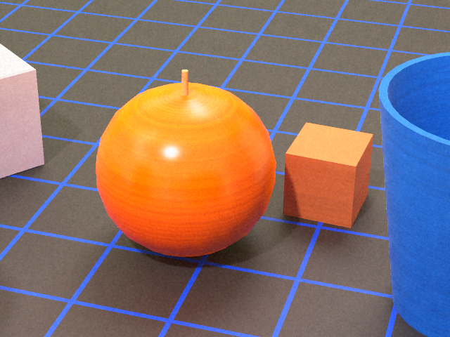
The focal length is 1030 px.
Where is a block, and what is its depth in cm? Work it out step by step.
Position in the image: (327, 174)
Edges: (318, 221), (334, 128)
Span in the image = sqrt((334 - 318)**2 + (221 - 128)**2) = 94 px
True span ~ 4.3 cm
Distance from the camera = focal length * true span / span in the image = 1030 * 4.3 / 94 = 47.1 cm
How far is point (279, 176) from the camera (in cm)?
48.3
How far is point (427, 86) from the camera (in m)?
0.390
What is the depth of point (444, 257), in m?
0.355
